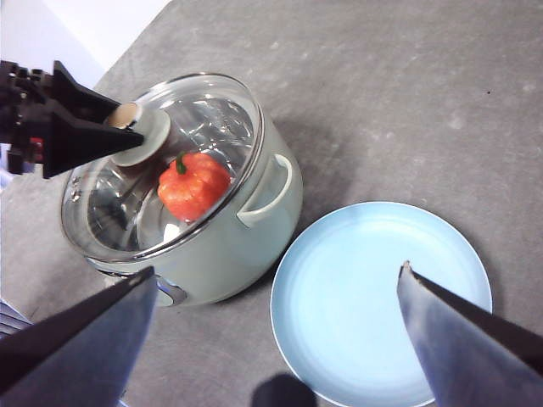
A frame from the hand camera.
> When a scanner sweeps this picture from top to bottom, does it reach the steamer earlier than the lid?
no
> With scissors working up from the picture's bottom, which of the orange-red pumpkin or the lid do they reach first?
the orange-red pumpkin
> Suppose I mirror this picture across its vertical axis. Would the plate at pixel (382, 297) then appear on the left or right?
left
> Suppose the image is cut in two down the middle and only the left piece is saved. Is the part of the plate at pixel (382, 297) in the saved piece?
no
